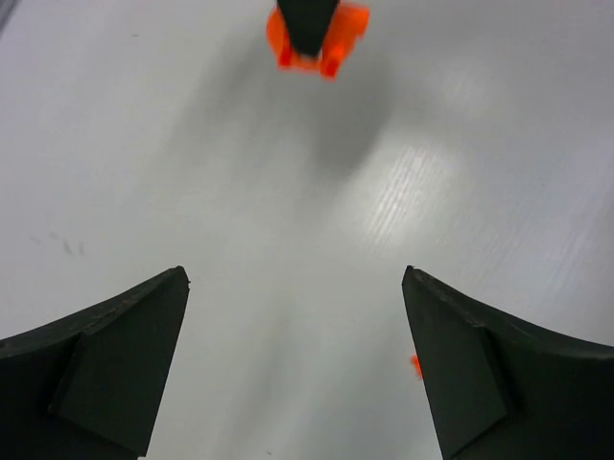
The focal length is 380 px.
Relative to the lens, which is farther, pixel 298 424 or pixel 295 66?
pixel 298 424

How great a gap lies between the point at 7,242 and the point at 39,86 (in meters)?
0.170

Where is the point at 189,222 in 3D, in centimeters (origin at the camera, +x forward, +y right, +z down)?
(34.7, -11.2, -0.7)

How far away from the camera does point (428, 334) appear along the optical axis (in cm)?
11.9

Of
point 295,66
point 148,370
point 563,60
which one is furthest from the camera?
point 563,60

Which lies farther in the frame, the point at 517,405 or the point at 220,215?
the point at 220,215

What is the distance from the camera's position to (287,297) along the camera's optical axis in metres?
0.322

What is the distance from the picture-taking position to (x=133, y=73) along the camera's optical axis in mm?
378

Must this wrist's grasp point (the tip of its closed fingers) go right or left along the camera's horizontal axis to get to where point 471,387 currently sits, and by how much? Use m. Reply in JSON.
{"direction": "right", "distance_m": 0.045}

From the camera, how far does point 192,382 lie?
0.330 metres

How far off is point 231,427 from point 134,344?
10.00 inches

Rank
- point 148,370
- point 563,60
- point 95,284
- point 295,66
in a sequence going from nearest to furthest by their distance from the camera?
point 148,370 → point 295,66 → point 563,60 → point 95,284

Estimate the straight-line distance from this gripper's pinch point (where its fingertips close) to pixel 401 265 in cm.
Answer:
17.7

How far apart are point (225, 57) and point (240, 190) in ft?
0.433

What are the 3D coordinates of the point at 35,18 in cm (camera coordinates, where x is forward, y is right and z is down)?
(41.3, -30.5, -23.4)

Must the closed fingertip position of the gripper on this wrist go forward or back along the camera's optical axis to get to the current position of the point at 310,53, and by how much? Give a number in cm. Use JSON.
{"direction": "forward", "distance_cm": 2.8}

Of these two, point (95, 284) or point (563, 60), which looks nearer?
point (563, 60)

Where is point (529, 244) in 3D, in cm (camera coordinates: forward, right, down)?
(28.9, 16.9, 1.1)

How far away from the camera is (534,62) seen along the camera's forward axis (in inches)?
11.93

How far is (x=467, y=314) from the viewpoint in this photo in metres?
0.094

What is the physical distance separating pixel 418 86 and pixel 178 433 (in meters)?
0.366

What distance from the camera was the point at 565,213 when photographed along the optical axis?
11.27 inches

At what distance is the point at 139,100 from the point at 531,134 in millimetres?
360

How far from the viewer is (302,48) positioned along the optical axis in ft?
0.578

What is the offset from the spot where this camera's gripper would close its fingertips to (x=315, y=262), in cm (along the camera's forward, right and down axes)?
(17.1, 1.1, 0.8)

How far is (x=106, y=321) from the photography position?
91mm

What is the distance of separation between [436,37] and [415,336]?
28.7cm
